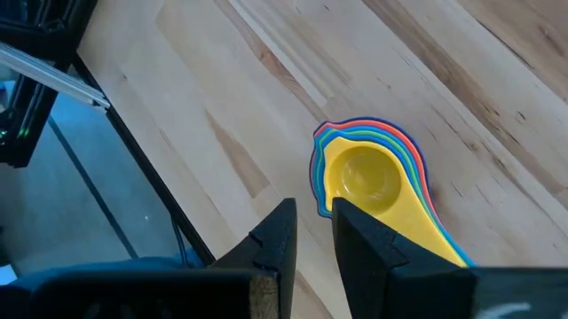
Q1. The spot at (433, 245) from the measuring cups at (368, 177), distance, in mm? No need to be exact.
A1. Around 59 millimeters.

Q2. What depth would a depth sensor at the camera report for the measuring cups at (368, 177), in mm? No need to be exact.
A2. I'd estimate 199 millimeters.

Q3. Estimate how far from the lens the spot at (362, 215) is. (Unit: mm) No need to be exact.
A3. Close to 88 millimeters.

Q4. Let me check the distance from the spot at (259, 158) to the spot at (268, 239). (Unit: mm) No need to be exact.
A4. approx 246 millimeters

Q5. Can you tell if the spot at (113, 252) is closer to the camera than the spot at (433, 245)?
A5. No.

